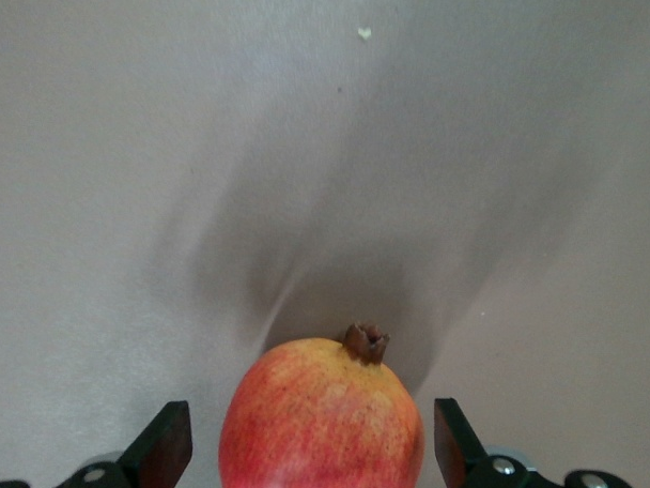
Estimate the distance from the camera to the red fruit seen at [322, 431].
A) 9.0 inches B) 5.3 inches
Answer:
B)
